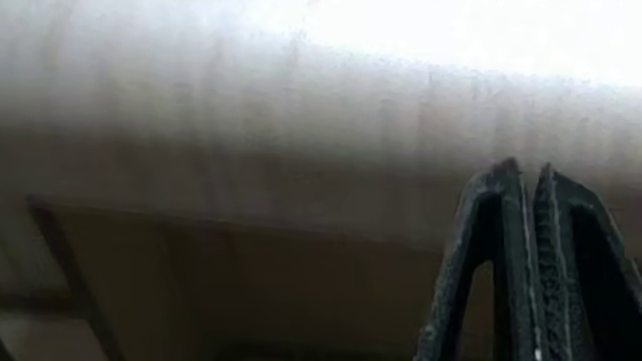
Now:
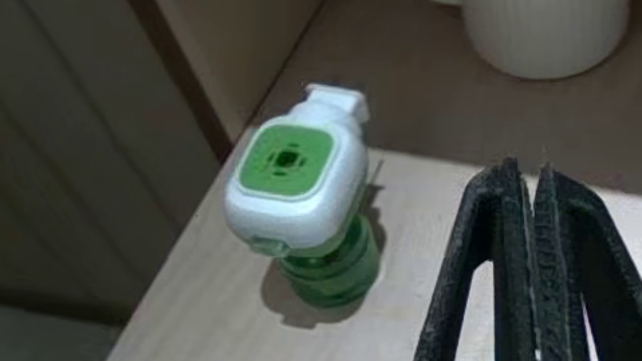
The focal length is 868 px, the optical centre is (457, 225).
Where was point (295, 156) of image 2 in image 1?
out of view
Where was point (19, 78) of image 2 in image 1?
out of view
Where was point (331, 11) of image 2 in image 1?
out of view
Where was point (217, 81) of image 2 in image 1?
out of view
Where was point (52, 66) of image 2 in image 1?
out of view
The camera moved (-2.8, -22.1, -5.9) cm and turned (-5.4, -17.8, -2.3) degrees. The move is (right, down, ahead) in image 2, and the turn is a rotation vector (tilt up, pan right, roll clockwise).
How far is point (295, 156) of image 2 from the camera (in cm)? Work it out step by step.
Same point in image 1: out of view, so can't triangulate
Estimated depth ≈ 34.1 cm
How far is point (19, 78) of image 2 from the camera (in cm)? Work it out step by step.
Same point in image 1: out of view, so can't triangulate
Estimated depth ≈ 82.3 cm
